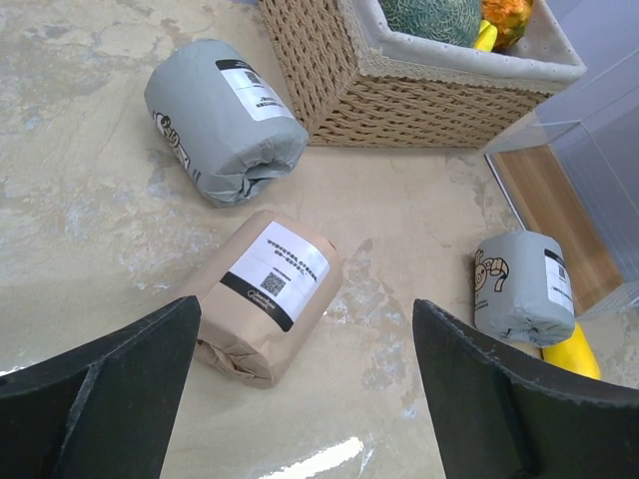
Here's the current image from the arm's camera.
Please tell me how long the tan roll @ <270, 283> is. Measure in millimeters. 131 mm
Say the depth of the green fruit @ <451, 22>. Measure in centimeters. 38.5 cm
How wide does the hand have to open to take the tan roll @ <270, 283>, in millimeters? 94 mm
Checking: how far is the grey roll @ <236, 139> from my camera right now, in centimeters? 32.7 cm
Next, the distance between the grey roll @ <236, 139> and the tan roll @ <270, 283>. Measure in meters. 0.131 m
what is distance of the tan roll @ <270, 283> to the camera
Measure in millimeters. 279 mm
